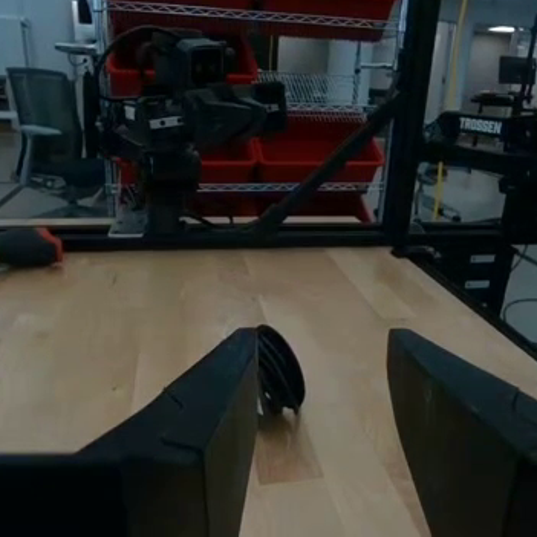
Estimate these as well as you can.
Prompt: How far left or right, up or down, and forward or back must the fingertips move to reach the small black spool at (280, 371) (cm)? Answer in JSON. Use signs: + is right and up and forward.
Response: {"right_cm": -1.0, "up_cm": -14.3, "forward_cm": 22.2}

